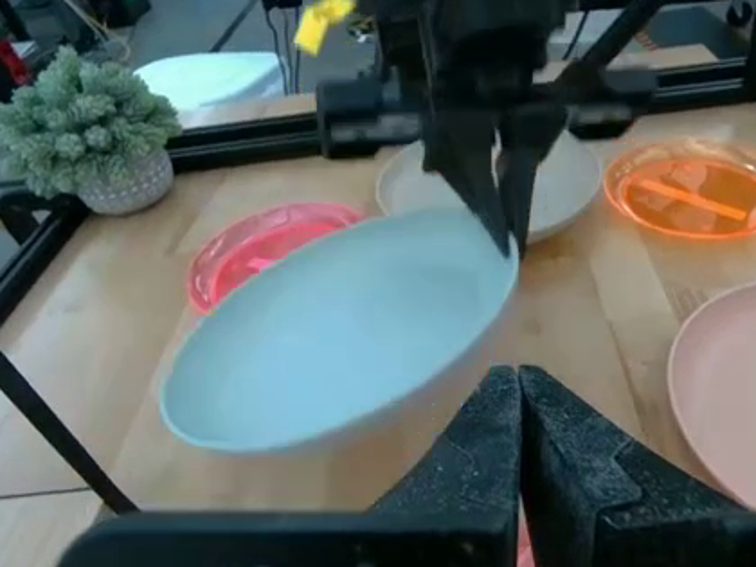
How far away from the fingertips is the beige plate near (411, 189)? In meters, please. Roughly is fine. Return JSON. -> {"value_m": 0.45}
